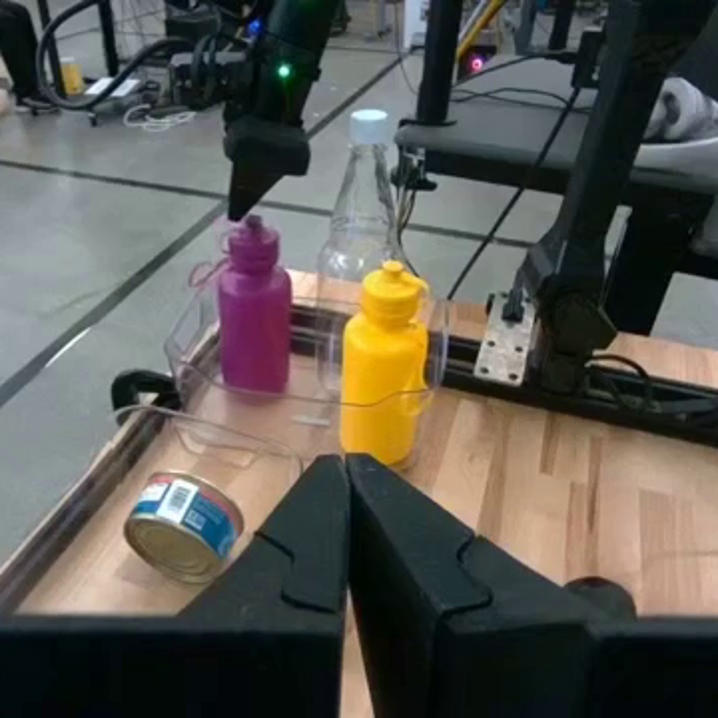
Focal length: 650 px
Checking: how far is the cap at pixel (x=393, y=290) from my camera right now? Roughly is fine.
The cap at pixel (x=393, y=290) sits 0.52 metres from the camera.
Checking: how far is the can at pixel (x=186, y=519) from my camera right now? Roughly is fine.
The can at pixel (x=186, y=519) sits 0.46 metres from the camera.
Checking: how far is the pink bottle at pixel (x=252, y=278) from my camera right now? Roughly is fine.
The pink bottle at pixel (x=252, y=278) sits 0.61 metres from the camera.
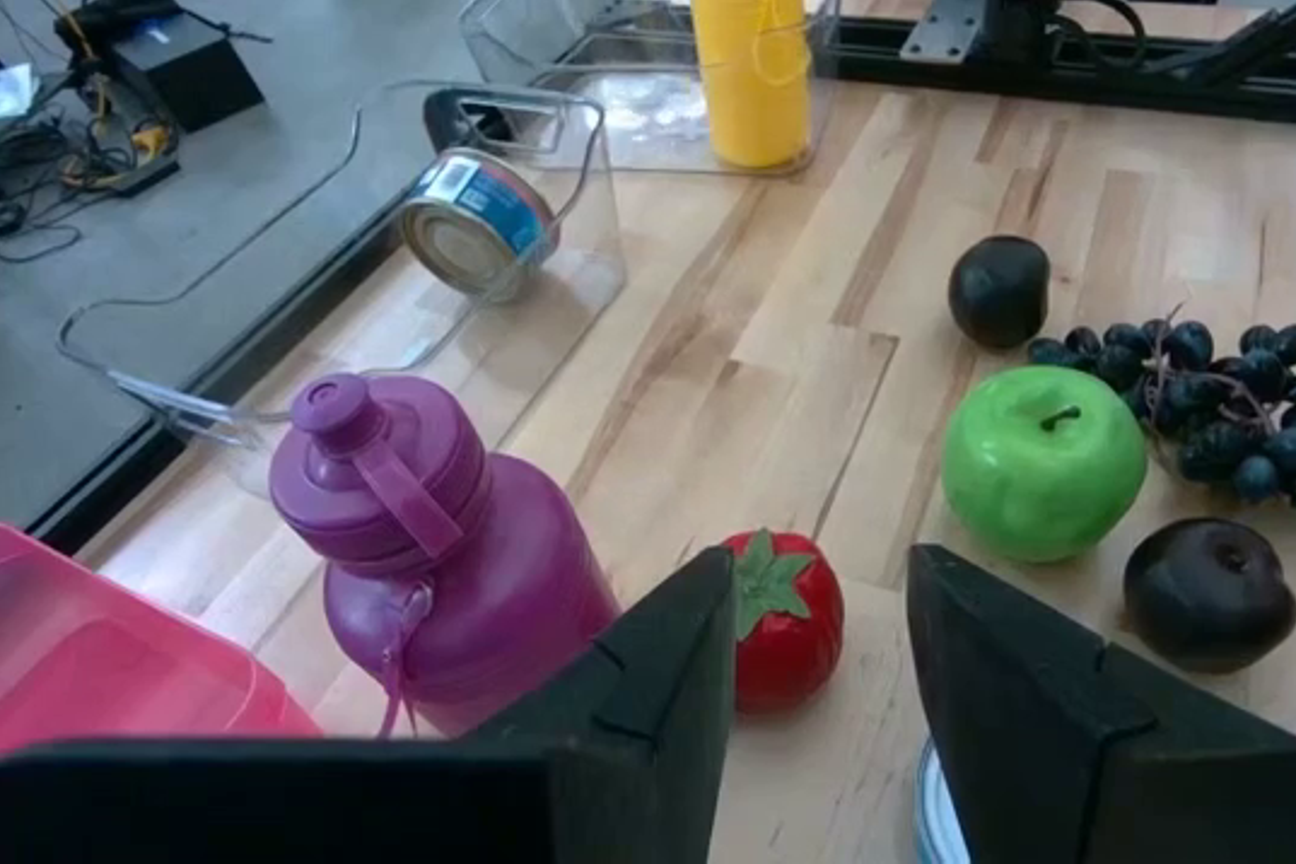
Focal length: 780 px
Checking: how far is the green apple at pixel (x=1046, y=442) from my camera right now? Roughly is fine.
The green apple at pixel (x=1046, y=442) sits 0.30 metres from the camera.
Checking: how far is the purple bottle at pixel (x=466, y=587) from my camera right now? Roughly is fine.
The purple bottle at pixel (x=466, y=587) sits 0.20 metres from the camera.
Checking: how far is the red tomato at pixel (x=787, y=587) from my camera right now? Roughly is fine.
The red tomato at pixel (x=787, y=587) sits 0.28 metres from the camera.
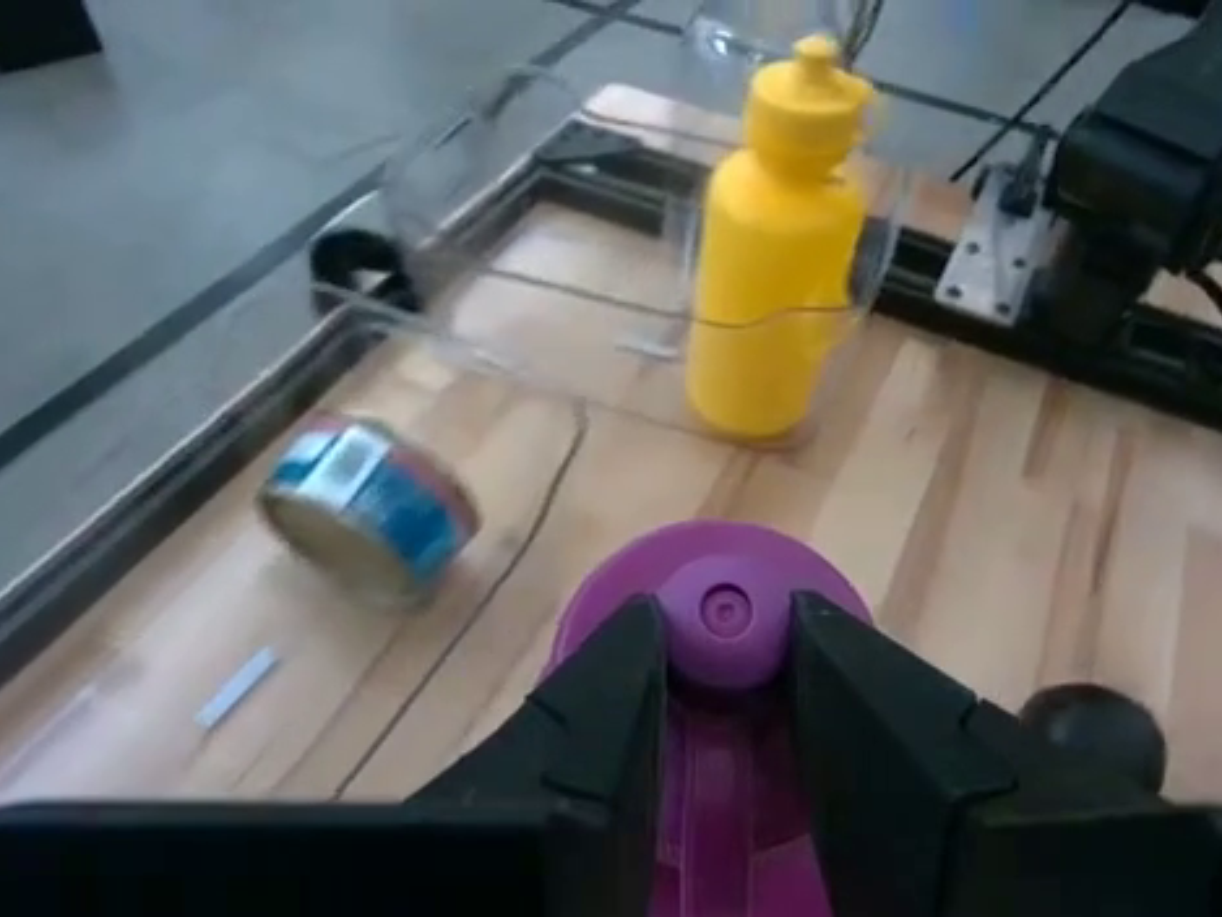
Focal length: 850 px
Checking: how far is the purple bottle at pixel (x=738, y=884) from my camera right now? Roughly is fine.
The purple bottle at pixel (x=738, y=884) sits 0.10 metres from the camera.
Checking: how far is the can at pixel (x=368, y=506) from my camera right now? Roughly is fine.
The can at pixel (x=368, y=506) sits 0.32 metres from the camera.
